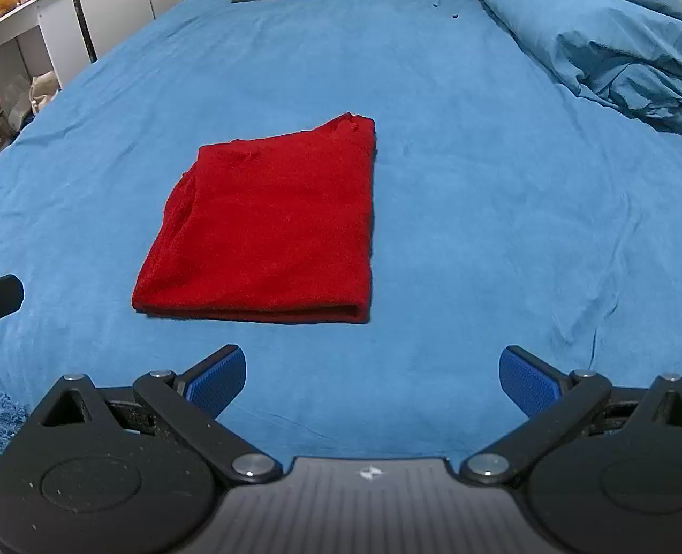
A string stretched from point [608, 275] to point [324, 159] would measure 34cm.
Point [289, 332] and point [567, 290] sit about 26cm from each other.
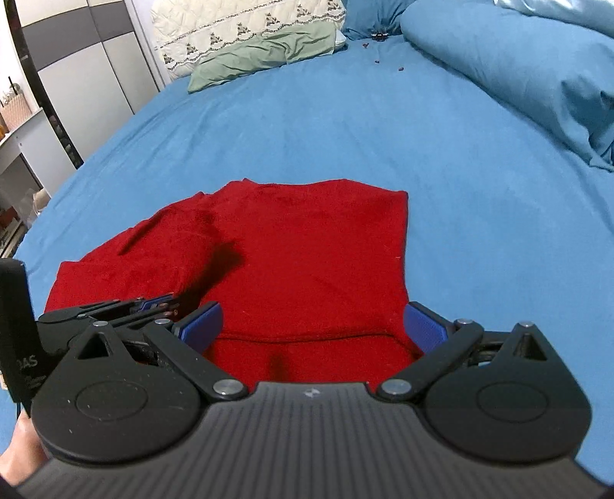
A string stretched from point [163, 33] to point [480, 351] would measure 158cm.
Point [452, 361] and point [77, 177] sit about 99cm from each other.
